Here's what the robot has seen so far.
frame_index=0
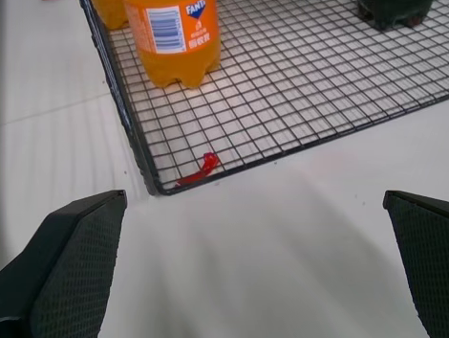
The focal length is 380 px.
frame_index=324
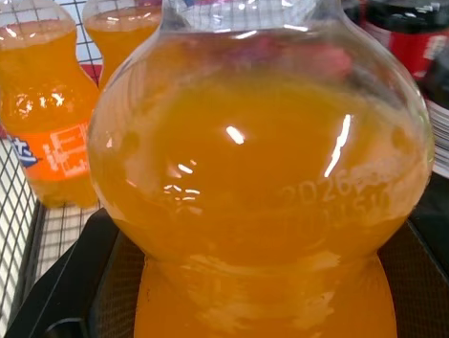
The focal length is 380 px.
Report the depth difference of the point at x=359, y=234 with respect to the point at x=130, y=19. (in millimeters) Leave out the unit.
-153

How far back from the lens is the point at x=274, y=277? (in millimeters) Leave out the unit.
63

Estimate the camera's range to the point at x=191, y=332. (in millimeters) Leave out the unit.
71

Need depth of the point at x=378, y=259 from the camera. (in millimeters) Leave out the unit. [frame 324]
77

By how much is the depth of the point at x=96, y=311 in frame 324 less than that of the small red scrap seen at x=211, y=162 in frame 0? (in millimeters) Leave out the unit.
174

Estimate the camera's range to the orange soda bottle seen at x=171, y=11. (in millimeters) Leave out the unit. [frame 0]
243

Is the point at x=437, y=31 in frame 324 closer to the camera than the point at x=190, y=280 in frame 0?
No

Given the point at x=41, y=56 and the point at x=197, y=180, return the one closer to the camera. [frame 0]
point at x=197, y=180

